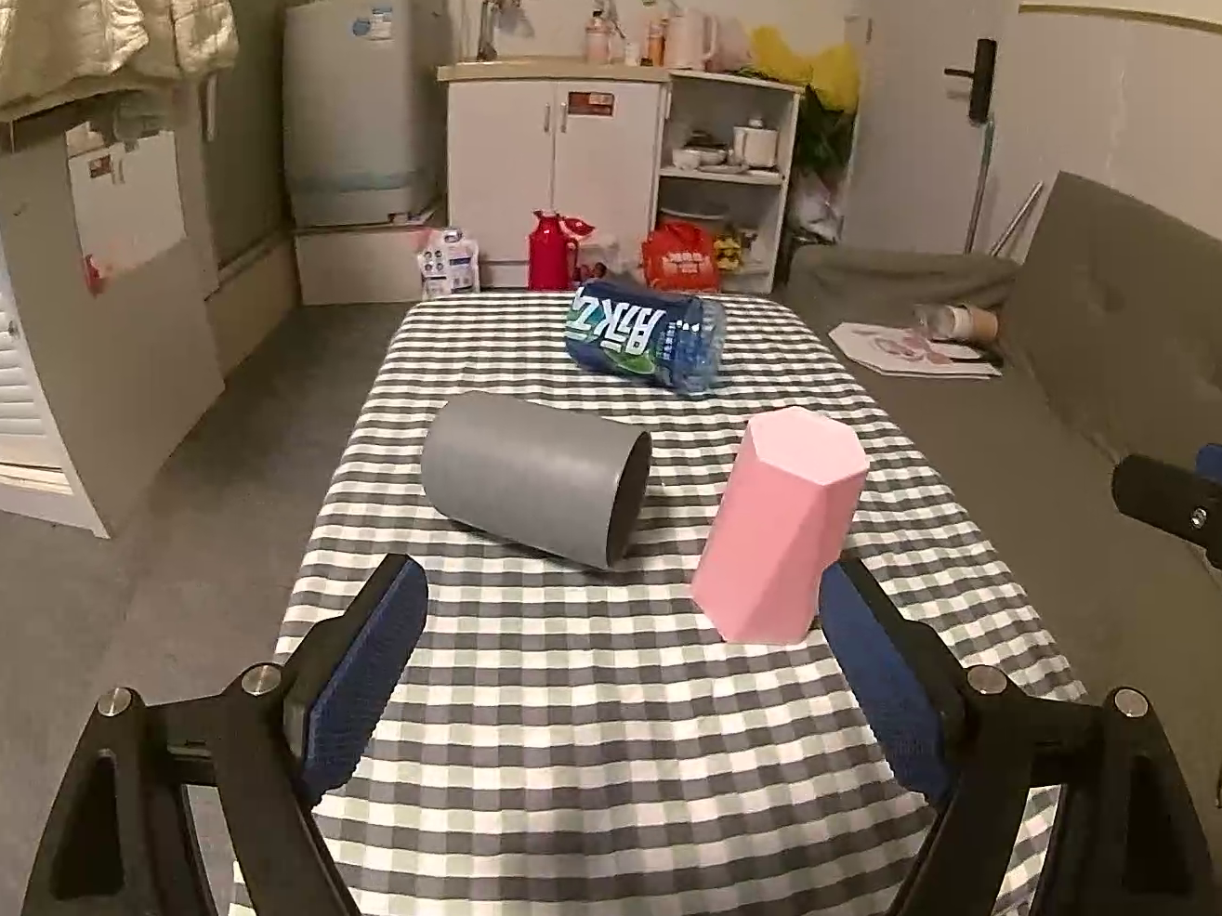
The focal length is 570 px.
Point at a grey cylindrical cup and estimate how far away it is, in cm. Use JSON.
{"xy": [537, 476], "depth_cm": 25.4}
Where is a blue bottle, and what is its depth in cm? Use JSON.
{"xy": [655, 337], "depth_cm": 40.7}
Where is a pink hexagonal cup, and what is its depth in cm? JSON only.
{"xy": [800, 467], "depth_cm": 20.9}
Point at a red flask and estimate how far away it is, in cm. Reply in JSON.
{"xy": [552, 249], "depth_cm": 157.9}
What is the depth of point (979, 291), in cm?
109.1
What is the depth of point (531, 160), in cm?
177.8
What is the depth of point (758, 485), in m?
0.216
